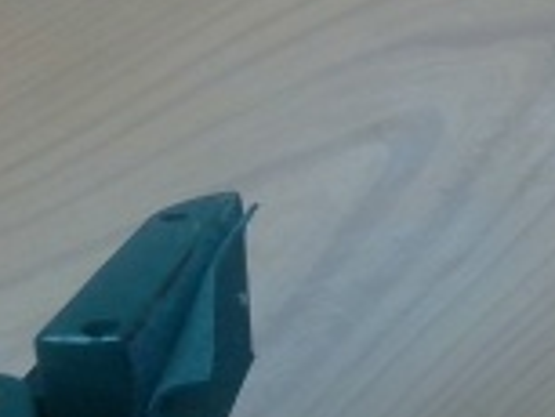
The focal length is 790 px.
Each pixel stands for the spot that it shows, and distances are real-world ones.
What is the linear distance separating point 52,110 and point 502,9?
116mm

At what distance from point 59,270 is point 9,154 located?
0.035m

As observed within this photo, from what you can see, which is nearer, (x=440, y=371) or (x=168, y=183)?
(x=440, y=371)

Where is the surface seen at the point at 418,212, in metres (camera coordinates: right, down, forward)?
(0.032, 0.001, 0.175)

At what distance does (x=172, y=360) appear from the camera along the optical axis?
0.080 meters

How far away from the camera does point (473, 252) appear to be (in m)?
0.168

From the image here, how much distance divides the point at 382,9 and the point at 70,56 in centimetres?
8.0

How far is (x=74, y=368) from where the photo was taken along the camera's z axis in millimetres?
73

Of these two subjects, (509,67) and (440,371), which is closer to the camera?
(440,371)

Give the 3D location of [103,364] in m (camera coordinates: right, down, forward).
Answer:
(-0.015, 0.014, 0.072)

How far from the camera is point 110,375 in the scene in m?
0.072

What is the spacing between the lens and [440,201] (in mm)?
175

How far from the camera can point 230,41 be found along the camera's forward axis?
0.207 metres

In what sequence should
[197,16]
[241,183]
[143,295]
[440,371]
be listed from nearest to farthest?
1. [143,295]
2. [440,371]
3. [241,183]
4. [197,16]

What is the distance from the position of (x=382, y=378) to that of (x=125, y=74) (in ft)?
0.332

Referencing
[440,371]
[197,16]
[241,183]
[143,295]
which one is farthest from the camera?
[197,16]

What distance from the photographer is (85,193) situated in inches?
7.38

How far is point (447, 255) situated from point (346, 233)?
0.90 inches

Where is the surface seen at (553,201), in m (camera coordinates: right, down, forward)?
(0.063, -0.002, 0.172)

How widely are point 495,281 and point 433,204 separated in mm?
23

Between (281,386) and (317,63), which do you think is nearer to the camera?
(281,386)

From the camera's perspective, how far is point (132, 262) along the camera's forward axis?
0.086m

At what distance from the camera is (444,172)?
0.179m
